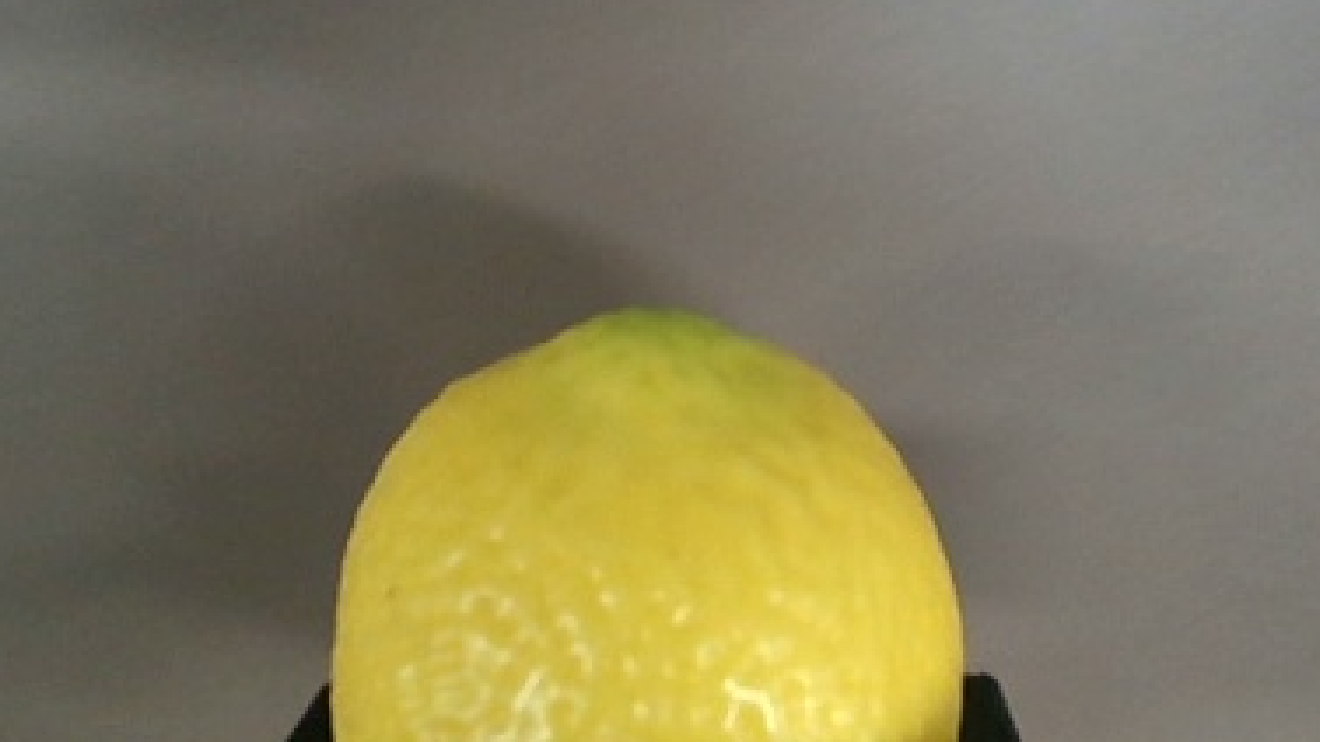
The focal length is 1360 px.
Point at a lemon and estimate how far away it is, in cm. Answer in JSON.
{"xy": [645, 670], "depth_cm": 11.8}
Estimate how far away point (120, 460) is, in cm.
20.4
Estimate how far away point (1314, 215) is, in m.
0.197
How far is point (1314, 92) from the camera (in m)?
0.192
